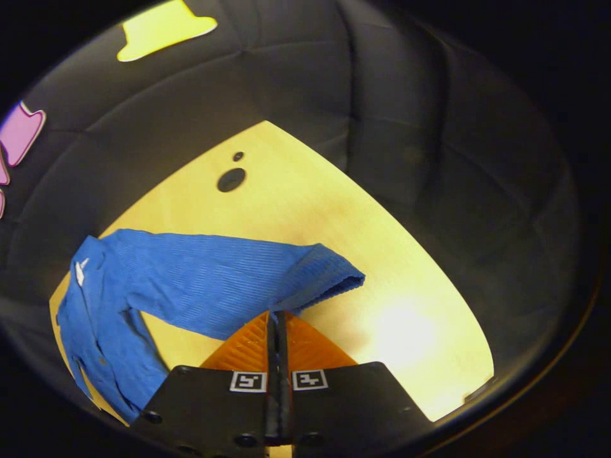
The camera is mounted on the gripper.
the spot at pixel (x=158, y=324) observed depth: 19.1 cm
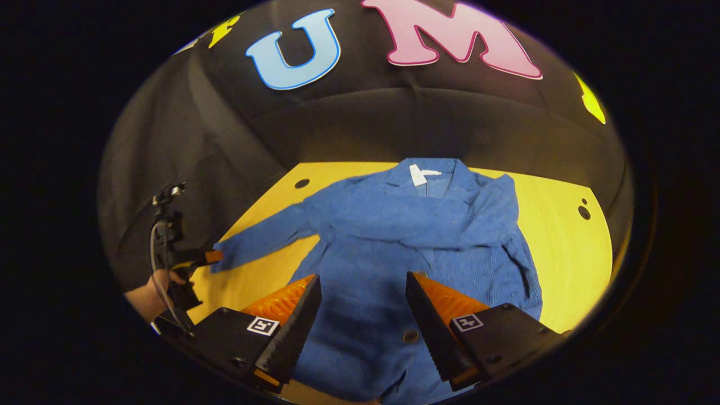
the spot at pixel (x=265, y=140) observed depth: 61.6 cm
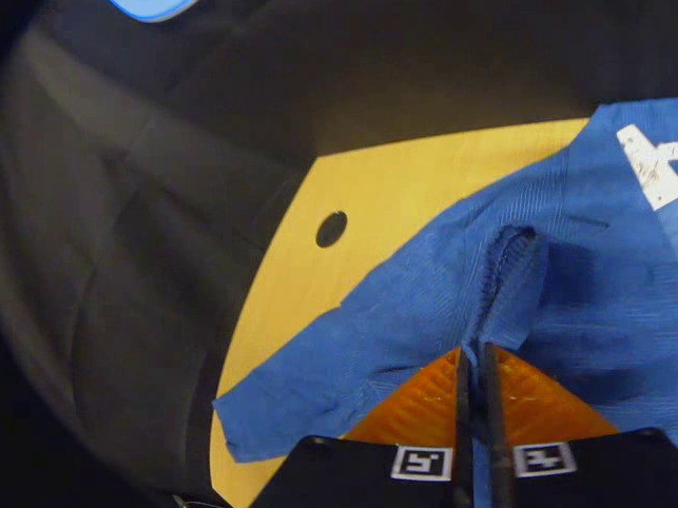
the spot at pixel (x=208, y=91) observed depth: 40.6 cm
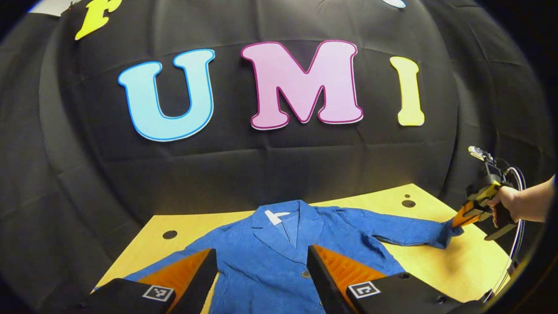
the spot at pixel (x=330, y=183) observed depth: 68.2 cm
